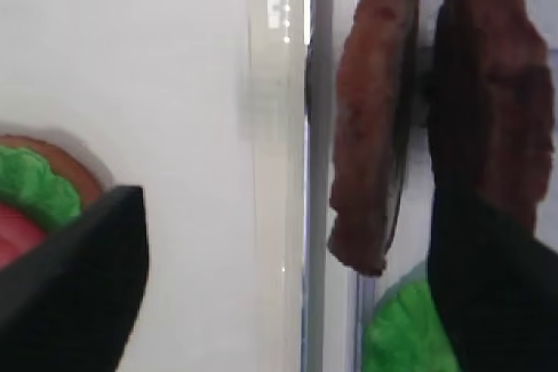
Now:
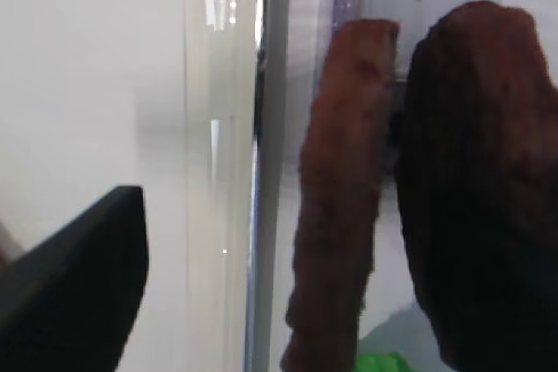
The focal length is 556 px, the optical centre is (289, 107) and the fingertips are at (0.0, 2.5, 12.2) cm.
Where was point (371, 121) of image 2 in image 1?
[387, 49]
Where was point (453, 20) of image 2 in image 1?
out of view
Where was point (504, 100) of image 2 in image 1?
[486, 27]
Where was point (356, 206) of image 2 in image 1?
[376, 106]
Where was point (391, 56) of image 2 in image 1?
[410, 11]
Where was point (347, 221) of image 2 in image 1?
[369, 117]
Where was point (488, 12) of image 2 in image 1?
out of view
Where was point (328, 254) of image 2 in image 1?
[357, 142]
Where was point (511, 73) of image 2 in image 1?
[492, 8]
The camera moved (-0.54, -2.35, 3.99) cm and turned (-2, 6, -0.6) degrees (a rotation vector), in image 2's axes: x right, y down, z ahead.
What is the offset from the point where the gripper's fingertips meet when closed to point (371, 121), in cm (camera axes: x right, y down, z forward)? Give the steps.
Same point in image 1: (387, 49)
Lens distortion: small
With the camera's turn undone = (387, 49) rotated by (2, -6, 0.6) degrees = (329, 31)
Parallax in y = 31 - 121 = -90 px
Pixels from centre = 31 - 107 = -76 px
Depth = (focal length · move down - pixels from centre · move ahead) / parallax = (556 · (-2.35) - (-76) · 3.99) / (-90) = (-1306.6 - (-303.24)) / (-90) = -1003.36 / (-90) = 11.1 cm
Right of the camera = (x - centre x) · depth / focal length = (371 - 289) · 11.1 / 556 = 1.6 cm
Down from the camera = (y - centre y) · depth / focal length = (121 - 107) · 11.1 / 556 = 0.3 cm
From the fingertips = (right, down, depth) - fingertips = (1.6, 0.3, 11.1) - (0.0, 2.5, 12.2) = (1.6, -2.2, -1.1) cm
Between the fingers? no
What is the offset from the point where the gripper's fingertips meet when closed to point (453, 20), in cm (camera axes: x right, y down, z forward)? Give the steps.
Same point in image 1: out of view, so can't triangulate
Depth by eye ≈ 13.6 cm
Right of the camera = (x - centre x) · depth / focal length = (453 - 289) · 13.6 / 556 = 4.0 cm
Down from the camera = (y - centre y) · depth / focal length = (20 - 107) · 13.6 / 556 = -2.1 cm
From the fingertips = (right, down, depth) - fingertips = (4.0, -2.1, 13.6) - (0.0, 2.5, 12.2) = (4.0, -4.6, 1.4) cm
Between the fingers? no
